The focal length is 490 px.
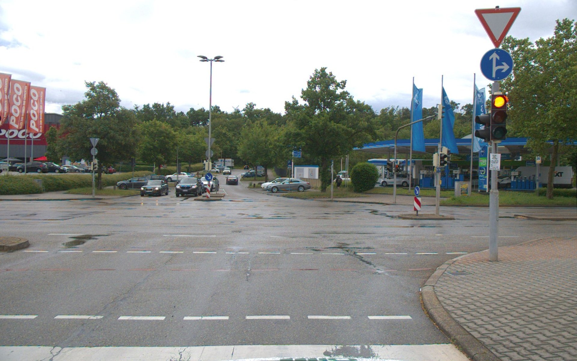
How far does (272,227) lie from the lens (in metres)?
16.0

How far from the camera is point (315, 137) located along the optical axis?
46.6m

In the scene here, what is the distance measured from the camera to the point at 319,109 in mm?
45059

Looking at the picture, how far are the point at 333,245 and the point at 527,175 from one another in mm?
47812

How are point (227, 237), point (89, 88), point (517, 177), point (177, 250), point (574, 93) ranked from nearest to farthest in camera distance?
point (177, 250), point (227, 237), point (574, 93), point (89, 88), point (517, 177)

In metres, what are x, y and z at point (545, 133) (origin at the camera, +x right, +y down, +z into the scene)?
(16.83, -2.82, 32.31)

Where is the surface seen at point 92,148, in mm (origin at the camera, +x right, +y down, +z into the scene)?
(-17765, -2473, 42852)

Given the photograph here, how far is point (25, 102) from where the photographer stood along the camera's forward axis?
41697 millimetres

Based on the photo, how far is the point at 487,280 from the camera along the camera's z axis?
7.31 metres

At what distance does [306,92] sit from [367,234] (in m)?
31.7

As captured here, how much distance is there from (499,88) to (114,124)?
31.9 meters

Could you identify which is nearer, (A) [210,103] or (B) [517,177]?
(A) [210,103]

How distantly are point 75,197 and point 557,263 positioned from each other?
120 feet

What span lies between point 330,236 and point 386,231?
232 centimetres

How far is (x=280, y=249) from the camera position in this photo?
1100 centimetres

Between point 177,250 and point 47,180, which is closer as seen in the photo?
point 177,250

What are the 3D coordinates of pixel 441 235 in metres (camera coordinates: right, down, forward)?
(4.36, 1.62, 14.30)

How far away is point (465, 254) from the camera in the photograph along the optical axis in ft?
33.9

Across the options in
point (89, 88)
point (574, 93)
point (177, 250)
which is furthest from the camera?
point (89, 88)

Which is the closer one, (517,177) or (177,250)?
(177,250)

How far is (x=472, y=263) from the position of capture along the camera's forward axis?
8897mm

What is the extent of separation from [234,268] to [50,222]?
440 inches

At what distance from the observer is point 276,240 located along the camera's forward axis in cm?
1272
